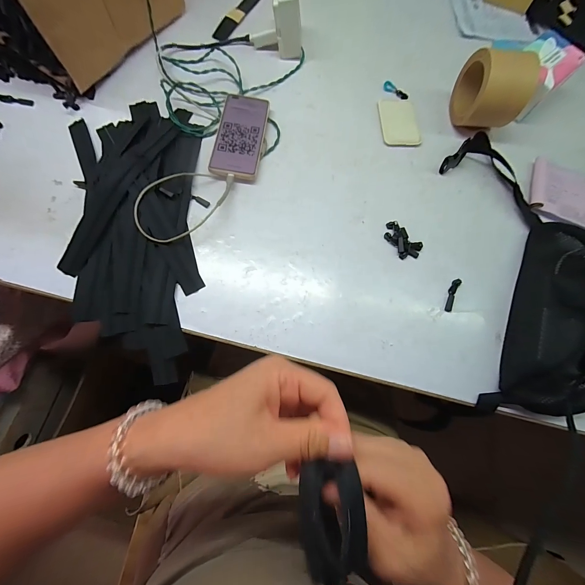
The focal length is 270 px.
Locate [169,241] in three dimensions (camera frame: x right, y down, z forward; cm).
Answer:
(-17.7, -7.3, 39.2)

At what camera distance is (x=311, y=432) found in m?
0.169

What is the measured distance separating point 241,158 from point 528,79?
0.453 metres

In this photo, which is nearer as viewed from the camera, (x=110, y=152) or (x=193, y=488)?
(x=193, y=488)

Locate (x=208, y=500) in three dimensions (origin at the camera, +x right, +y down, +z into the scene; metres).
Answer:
(-0.099, 0.244, 0.320)

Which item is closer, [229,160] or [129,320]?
[129,320]

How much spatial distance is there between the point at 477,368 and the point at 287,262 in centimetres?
30.2

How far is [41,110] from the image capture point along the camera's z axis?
1.538 feet

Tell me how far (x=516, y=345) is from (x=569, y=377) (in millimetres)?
59

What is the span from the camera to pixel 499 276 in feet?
1.389

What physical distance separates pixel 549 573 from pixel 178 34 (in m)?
1.470

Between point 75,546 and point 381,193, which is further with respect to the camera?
point 75,546

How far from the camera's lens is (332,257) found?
1.359 ft

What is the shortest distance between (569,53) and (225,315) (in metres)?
0.715

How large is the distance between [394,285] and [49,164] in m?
0.574

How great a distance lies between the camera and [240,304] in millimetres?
388

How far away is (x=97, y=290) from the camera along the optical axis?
0.381 meters

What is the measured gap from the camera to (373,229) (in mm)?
431

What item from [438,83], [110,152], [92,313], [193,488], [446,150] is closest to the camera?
[193,488]

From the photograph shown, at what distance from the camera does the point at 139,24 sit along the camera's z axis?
1.606 ft

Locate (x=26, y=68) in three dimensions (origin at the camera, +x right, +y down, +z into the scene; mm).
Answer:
(-463, -389, 475)

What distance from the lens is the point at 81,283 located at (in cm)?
38.7

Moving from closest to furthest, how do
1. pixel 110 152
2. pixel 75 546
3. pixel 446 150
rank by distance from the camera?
pixel 110 152, pixel 446 150, pixel 75 546
